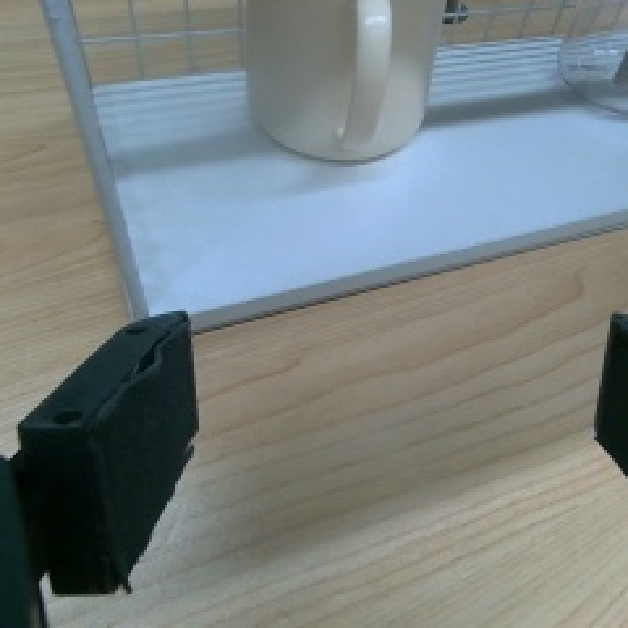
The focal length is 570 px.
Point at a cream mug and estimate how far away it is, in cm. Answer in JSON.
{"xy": [341, 53], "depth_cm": 21.1}
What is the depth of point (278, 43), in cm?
21.9
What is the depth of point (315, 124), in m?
0.237
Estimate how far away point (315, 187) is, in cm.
24.6
